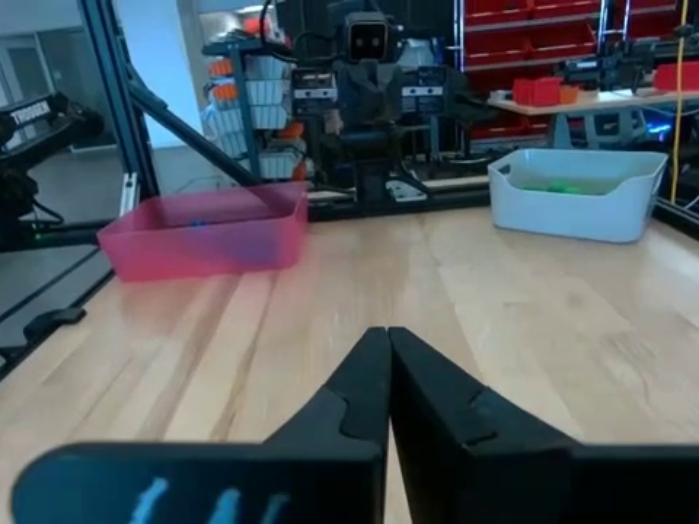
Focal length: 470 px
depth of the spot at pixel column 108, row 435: 33.2 cm.
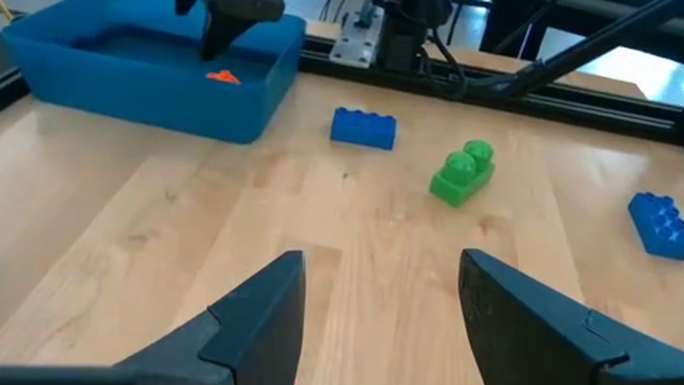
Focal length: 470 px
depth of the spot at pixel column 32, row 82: 43.9 cm.
